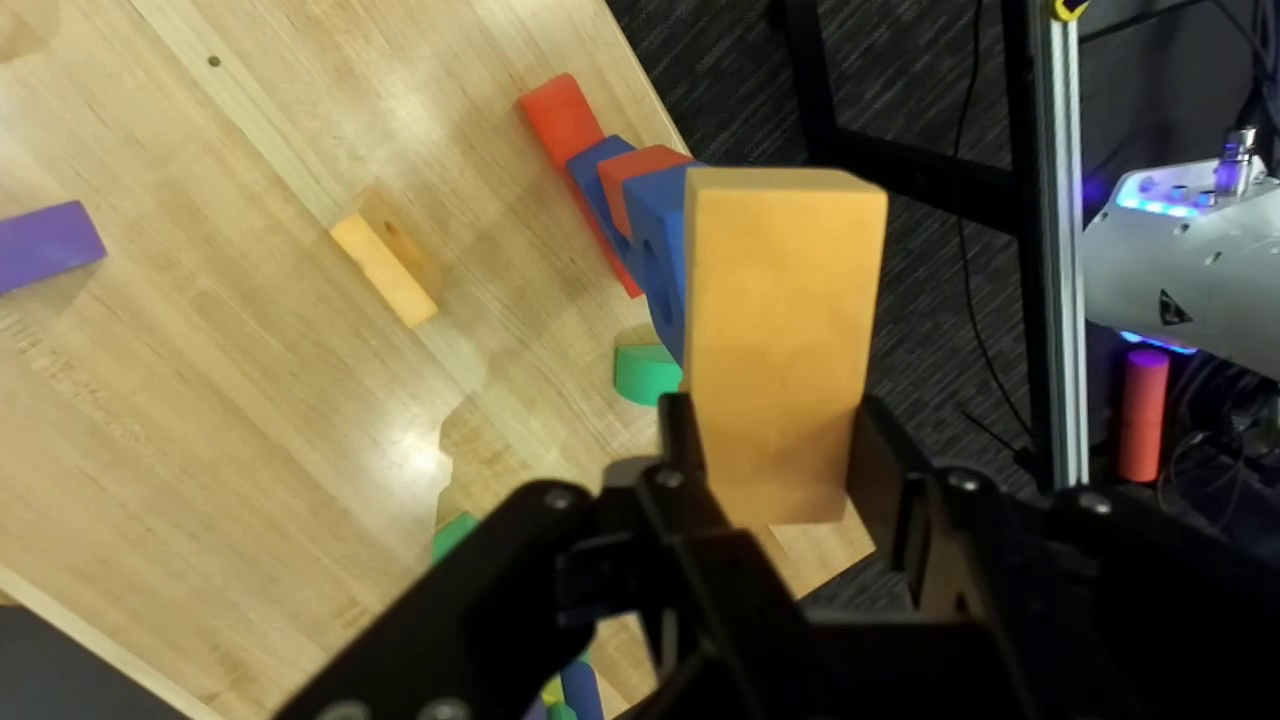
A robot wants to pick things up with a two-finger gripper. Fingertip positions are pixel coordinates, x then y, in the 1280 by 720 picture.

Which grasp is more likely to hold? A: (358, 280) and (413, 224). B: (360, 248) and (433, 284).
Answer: A

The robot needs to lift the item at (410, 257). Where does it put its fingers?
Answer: [[354, 282], [424, 230]]

